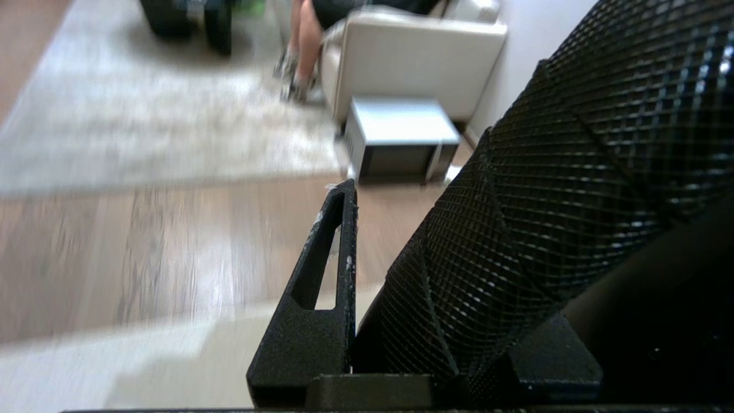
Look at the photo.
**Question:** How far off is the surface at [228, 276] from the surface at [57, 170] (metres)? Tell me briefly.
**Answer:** Looks like 0.97 m.

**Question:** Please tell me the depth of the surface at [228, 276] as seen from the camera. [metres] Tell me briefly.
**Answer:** I'd estimate 1.42 m.

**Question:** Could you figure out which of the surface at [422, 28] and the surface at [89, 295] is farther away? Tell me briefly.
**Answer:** Probably the surface at [422, 28].

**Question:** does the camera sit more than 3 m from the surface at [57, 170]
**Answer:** no

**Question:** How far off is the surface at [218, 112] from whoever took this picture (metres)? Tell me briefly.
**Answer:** 2.12 m or so.

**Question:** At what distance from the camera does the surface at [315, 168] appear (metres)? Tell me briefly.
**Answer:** That's 1.92 m.

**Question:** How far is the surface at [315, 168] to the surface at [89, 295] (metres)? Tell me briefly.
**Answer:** 1.08 m

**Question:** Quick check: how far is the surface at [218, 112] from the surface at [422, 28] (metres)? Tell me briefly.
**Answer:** Just about 1.22 m.

